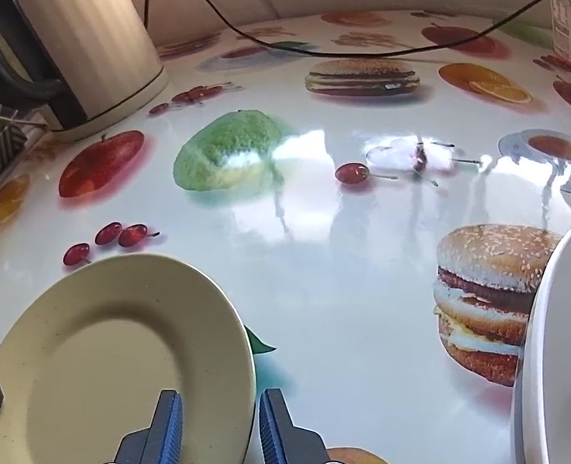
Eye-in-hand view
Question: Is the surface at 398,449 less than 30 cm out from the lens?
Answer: Yep

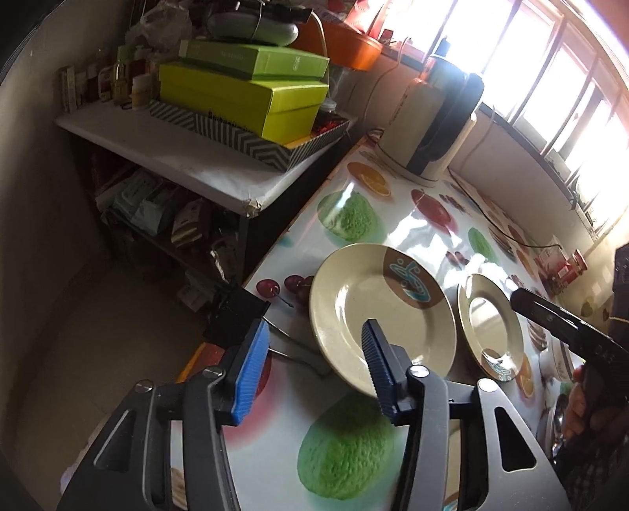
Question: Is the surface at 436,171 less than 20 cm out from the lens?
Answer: Nope

